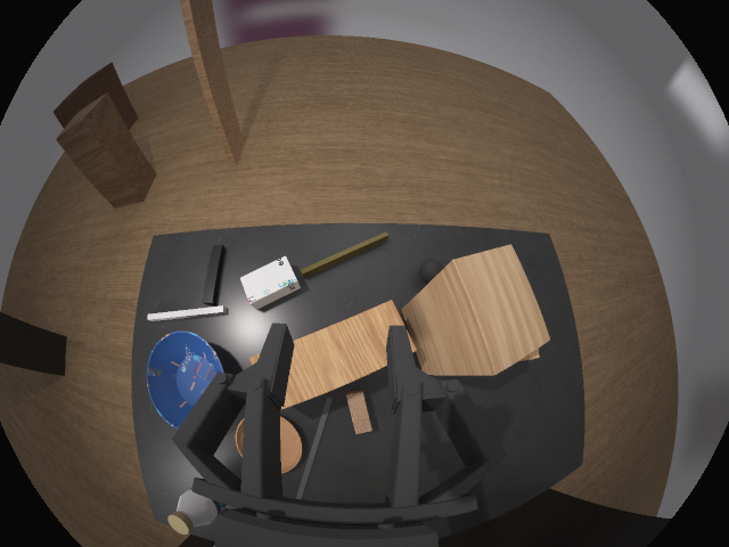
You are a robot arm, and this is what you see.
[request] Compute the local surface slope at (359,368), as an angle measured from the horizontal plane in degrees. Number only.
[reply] 0
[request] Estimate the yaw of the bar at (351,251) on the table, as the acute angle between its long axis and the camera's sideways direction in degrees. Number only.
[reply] 29
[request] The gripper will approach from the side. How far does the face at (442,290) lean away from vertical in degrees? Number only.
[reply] 0
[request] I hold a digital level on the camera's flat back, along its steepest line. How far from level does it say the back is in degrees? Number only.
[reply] 23
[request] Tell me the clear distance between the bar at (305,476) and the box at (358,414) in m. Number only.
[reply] 0.02
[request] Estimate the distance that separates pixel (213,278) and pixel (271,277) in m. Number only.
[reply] 0.12
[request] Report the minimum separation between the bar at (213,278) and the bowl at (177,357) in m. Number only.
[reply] 0.07
